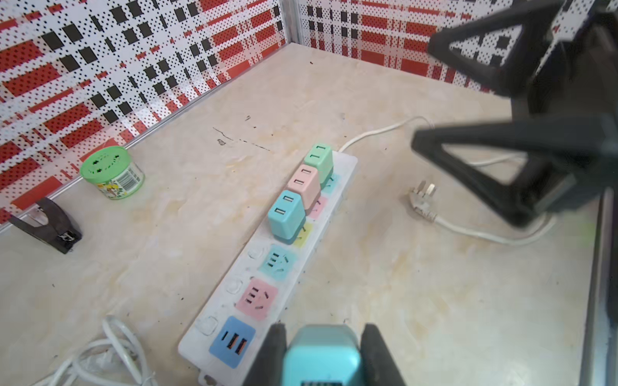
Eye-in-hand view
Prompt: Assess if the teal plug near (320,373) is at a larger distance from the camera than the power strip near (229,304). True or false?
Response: false

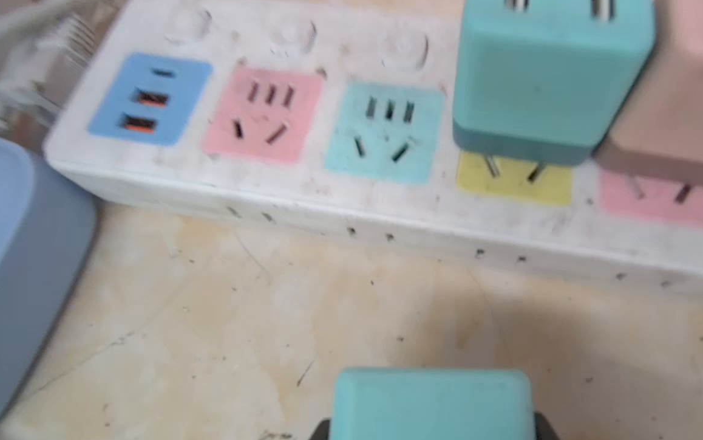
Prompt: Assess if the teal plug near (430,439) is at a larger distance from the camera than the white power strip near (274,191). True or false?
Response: false

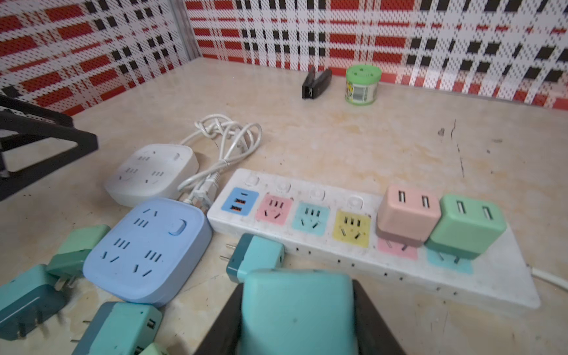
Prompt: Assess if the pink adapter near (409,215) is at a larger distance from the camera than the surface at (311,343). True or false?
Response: true

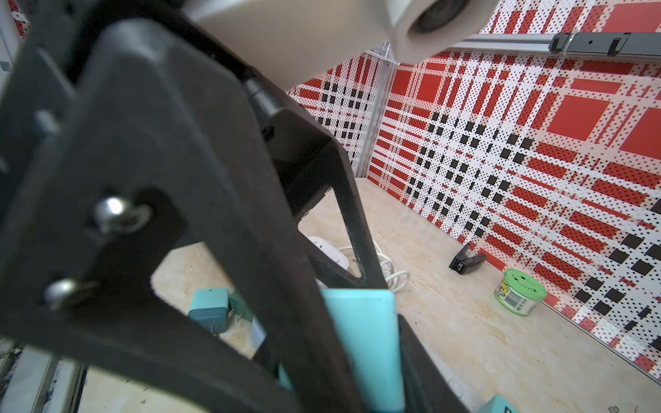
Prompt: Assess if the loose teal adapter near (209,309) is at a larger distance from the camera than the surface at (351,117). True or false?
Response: false

